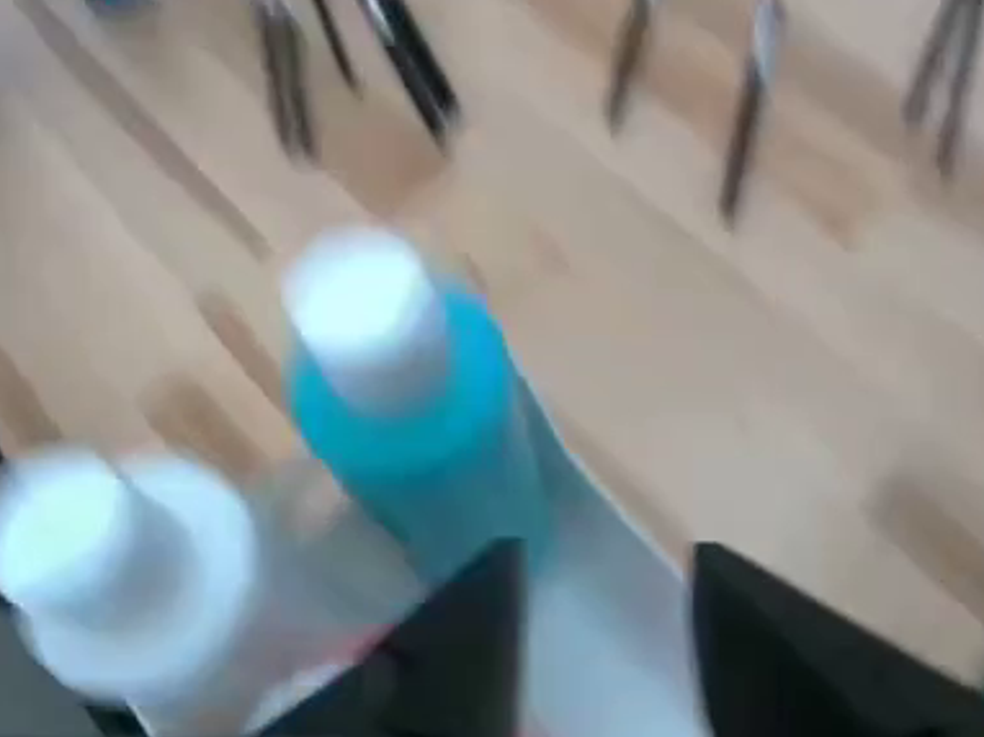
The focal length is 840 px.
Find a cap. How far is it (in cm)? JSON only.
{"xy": [359, 289], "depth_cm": 15.6}
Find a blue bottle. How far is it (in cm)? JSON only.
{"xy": [405, 390], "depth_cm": 16.5}
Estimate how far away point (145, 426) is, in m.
0.342
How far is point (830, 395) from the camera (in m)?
0.319
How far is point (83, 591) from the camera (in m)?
0.142
